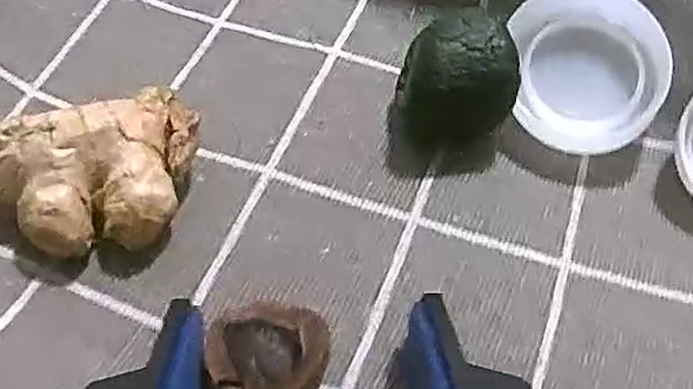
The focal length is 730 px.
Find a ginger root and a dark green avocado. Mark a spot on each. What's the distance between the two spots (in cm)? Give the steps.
Ginger root: at (90, 173), depth ≈ 13.7 cm
Dark green avocado: at (457, 77), depth ≈ 14.6 cm
Difference in the image plane ≈ 7.6 cm
Depth difference = 14.6 - 13.7 = 0.9 cm
Distance = √(difference in the image plane² + depth difference²) = √(7.6² + 0.9²) = 7.7 cm
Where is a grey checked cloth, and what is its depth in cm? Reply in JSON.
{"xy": [602, 312], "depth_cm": 12.8}
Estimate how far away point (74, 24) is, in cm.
18.5
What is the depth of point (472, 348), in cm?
12.6
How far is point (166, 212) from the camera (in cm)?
13.8
